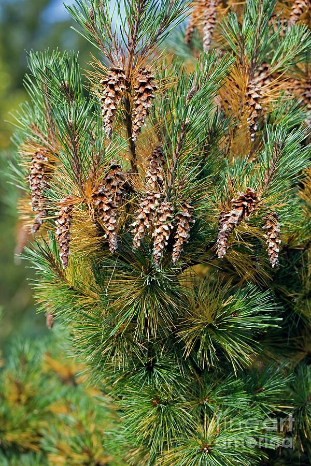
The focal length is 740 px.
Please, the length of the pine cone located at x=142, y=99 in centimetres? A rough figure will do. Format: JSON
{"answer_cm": 11}
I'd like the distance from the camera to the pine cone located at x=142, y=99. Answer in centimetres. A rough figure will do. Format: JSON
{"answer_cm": 113}
